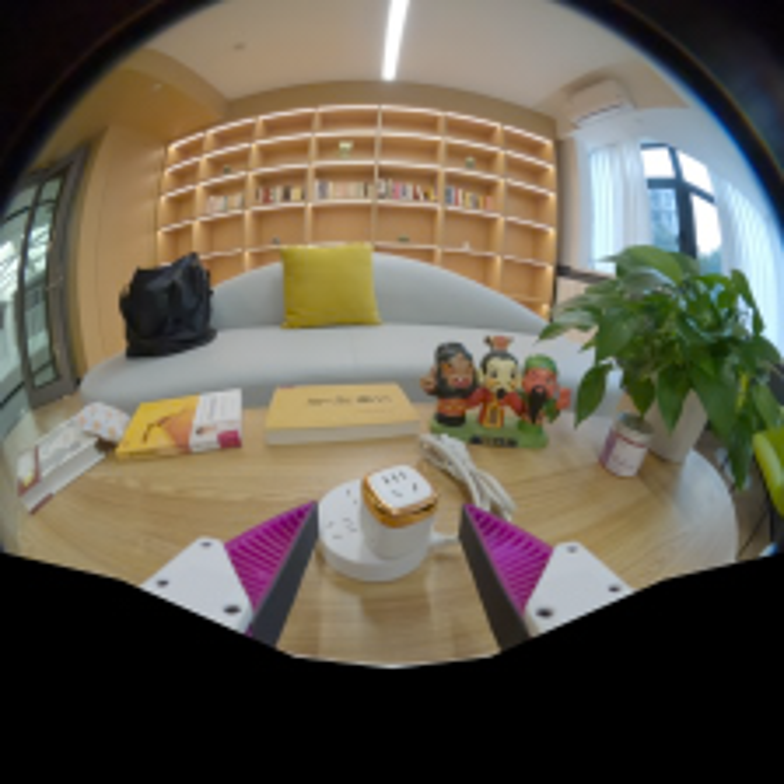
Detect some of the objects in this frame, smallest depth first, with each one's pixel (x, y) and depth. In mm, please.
white round power strip: [341, 523]; 231 mm
white jar: [628, 439]; 301 mm
white cable: [446, 453]; 322 mm
yellow book: [208, 421]; 370 mm
colorful figurine: [540, 400]; 375 mm
colorful figurine: [498, 372]; 377 mm
colorful figurine: [453, 376]; 384 mm
yellow book: [299, 414]; 401 mm
black bag: [166, 309]; 763 mm
yellow pillow: [323, 288]; 1152 mm
light gray sofa: [425, 306]; 1311 mm
wooden bookshelf: [474, 197]; 2351 mm

